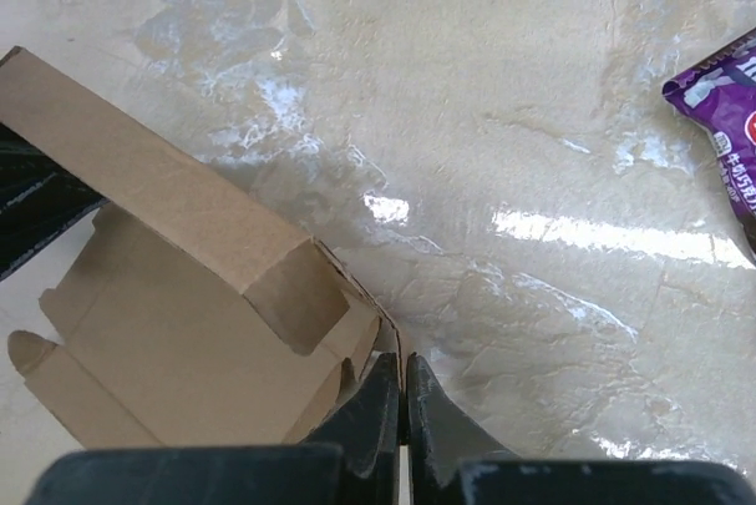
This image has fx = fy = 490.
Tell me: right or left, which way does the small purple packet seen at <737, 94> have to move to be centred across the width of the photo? left
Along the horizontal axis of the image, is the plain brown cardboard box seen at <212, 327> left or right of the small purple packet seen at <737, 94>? left
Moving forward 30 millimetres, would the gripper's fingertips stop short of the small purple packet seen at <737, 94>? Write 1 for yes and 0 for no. 1
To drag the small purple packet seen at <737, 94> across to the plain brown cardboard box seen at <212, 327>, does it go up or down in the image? down
